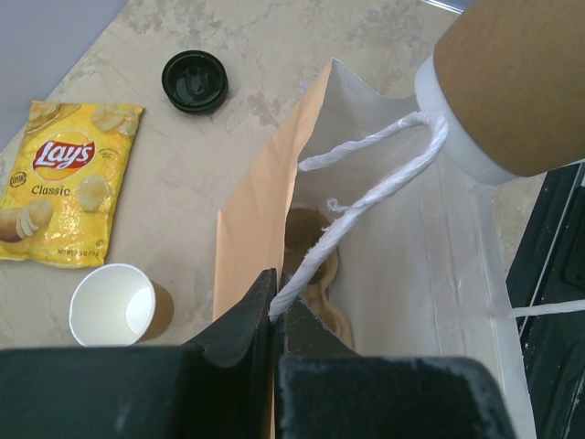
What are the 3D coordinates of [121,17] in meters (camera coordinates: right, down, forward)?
(-0.296, -0.341, 0.588)

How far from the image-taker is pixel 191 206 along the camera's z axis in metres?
0.478

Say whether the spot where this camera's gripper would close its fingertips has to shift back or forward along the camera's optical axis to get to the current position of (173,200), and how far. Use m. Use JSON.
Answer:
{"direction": "forward", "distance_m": 0.334}

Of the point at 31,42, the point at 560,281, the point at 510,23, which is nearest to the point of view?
the point at 510,23

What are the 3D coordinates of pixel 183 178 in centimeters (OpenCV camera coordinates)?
(-15.9, -6.0, 49.1)

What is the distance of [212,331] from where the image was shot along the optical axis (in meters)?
0.085

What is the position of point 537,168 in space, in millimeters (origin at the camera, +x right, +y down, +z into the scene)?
(80, -18, 117)

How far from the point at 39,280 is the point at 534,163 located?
1.794ft

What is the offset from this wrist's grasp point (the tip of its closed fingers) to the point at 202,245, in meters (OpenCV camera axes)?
(-0.116, 0.006, 0.312)

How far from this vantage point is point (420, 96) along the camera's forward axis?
129 millimetres

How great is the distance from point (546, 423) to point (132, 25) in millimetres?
788

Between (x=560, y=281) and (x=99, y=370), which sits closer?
(x=99, y=370)

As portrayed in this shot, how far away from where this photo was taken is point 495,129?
112 millimetres

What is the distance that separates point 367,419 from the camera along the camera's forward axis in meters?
0.030

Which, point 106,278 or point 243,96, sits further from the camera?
point 243,96

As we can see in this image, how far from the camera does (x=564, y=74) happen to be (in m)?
0.093

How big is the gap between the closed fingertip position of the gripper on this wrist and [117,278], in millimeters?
299

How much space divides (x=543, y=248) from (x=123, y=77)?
63.8cm

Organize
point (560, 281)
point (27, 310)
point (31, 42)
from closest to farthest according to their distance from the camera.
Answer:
point (560, 281), point (27, 310), point (31, 42)

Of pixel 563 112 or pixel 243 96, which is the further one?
pixel 243 96

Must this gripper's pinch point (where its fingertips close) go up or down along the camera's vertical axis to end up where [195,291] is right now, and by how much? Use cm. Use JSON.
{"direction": "down", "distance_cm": 6.1}

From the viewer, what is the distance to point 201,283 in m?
0.446

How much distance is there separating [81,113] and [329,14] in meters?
0.405

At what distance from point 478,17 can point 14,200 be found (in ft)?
1.845

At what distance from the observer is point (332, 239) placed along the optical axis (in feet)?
0.252

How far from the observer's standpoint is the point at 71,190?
0.466 meters

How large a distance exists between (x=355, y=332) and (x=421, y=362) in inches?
10.00
